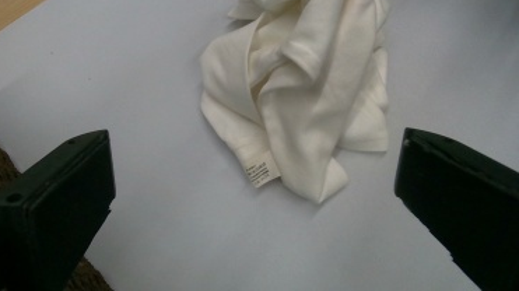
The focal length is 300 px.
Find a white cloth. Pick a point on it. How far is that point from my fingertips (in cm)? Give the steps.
Where the fingertips would meet: pixel (248, 143), depth ≈ 11.4 cm
White cloth: pixel (295, 69), depth ≈ 19.6 cm
Forward = object depth − fingertip depth = 19.6 − 11.4 = 8.2 cm
Right of the fingertips ≈ 3.8 cm
Down from the fingertips ≈ -4.2 cm
Straight-line distance = √(forward² + right² + down²) = √(8.2² + 3.8² + (-4.2)²) = 10.0 cm
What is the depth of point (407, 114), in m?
0.274
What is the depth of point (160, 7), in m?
0.343
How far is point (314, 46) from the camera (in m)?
0.179
